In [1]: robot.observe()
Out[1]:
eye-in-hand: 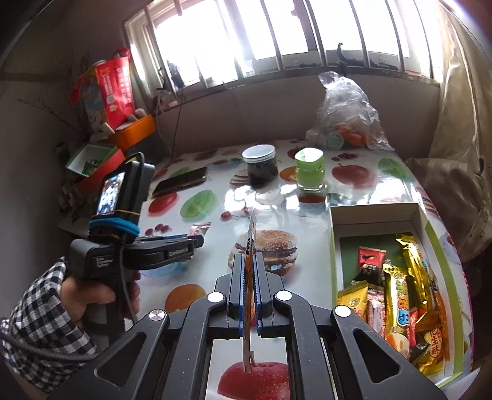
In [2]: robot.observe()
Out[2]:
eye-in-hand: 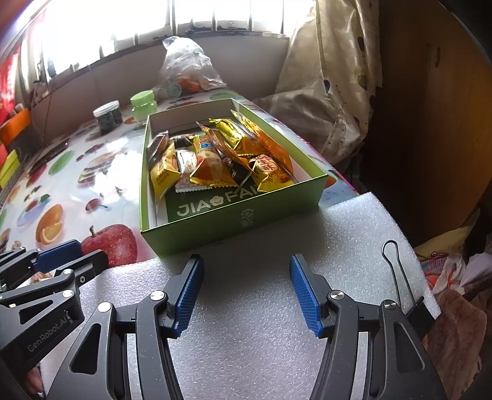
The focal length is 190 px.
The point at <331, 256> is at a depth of 4.9 in.
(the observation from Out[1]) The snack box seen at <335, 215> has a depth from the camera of 9.3 in.
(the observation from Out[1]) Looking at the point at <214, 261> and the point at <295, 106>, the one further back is the point at <295, 106>.
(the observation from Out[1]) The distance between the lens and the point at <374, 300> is 5.5 in.
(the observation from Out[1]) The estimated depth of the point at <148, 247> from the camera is 5.8 in.
